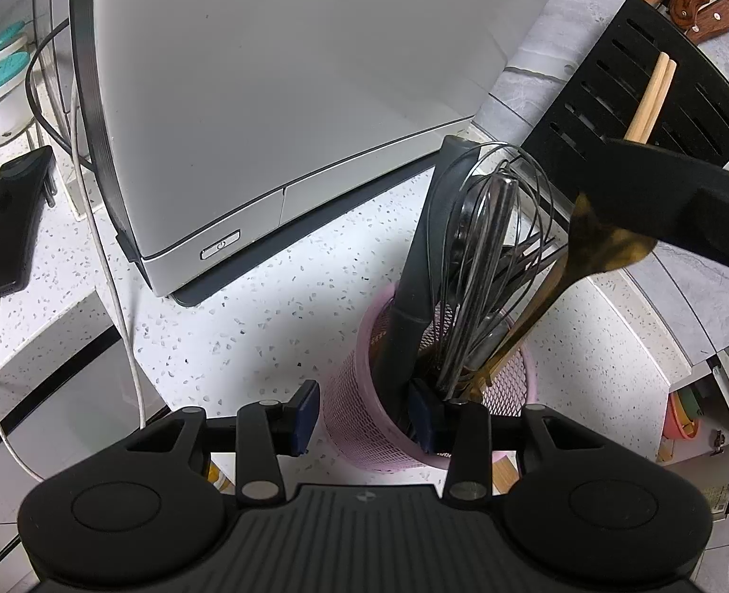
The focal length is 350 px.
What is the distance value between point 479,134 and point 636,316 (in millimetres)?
303

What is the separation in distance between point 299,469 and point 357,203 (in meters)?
0.220

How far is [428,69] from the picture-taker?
0.689ft

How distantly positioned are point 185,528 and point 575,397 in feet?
1.082

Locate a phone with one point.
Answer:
[13,224]

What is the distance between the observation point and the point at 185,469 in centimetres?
6.1

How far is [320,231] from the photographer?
0.280 meters

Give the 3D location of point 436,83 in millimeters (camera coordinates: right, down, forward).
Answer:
(56, -167, 235)

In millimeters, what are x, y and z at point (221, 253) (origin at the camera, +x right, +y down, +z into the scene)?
(-89, -27, 206)

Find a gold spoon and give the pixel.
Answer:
(596, 252)

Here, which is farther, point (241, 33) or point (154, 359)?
point (154, 359)

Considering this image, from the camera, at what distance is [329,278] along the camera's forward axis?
0.854 ft

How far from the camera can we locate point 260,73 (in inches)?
4.71

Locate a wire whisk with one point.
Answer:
(487, 252)

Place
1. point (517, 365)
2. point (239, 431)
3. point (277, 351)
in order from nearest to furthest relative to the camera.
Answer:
point (239, 431), point (517, 365), point (277, 351)

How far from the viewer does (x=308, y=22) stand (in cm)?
11.2

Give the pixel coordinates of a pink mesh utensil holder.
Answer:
(364, 414)

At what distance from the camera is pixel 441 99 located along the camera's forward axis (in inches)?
10.51

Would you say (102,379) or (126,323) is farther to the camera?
(102,379)

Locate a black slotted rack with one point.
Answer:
[648,82]

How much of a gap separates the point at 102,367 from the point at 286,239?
214 millimetres

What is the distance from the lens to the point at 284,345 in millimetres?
224
